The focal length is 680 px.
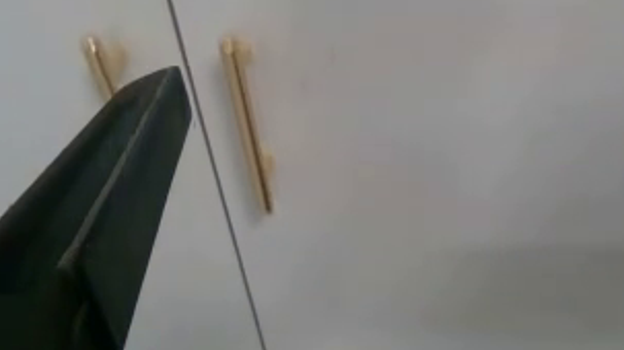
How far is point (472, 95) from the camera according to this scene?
16.72 inches

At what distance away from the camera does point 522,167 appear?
1.547 ft

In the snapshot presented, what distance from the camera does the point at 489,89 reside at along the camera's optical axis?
419mm

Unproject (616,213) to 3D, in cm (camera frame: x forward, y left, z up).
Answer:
(50.1, -23.5, -3.0)

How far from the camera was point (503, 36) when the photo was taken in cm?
38.7

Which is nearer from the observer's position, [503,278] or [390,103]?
[390,103]

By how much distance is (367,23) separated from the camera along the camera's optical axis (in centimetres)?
38.8

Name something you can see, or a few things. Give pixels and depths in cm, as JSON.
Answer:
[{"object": "cabinet doors", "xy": [513, 211], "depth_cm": 50.8}]

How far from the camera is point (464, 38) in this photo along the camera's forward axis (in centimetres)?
39.1

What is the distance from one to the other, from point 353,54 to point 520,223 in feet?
0.686

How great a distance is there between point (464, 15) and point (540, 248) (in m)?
0.244

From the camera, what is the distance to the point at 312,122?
0.455 m

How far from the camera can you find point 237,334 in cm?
67.8

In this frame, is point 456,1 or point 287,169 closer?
point 456,1

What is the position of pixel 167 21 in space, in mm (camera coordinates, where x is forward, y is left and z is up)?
(401, 84, 91)

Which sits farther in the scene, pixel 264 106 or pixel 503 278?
pixel 503 278

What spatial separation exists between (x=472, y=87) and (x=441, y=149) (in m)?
0.060

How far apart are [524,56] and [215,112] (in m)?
0.204
